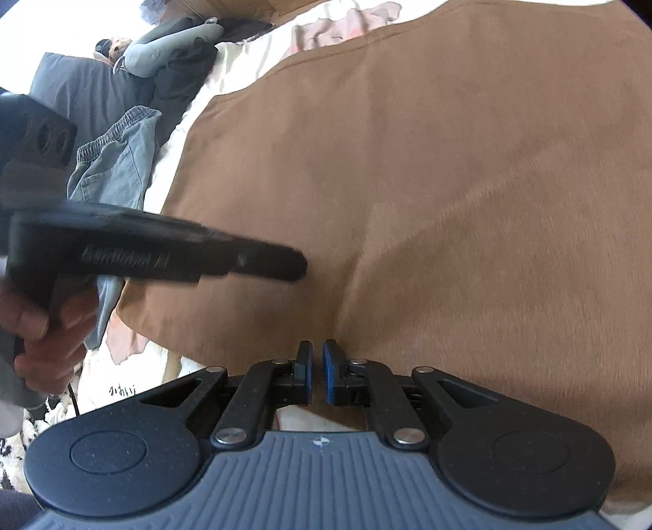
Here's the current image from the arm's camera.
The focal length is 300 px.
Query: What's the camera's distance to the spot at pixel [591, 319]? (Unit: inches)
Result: Approximately 3.4 inches.
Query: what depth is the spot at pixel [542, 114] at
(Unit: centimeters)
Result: Roughly 11.8 centimeters.
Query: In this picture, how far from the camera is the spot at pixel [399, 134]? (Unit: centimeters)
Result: 17.4 centimeters or so.
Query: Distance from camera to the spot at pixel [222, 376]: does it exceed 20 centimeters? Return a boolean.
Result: False
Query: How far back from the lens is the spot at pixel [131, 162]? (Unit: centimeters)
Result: 47.7 centimeters, roughly.
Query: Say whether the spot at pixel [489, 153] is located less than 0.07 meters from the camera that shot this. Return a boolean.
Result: False
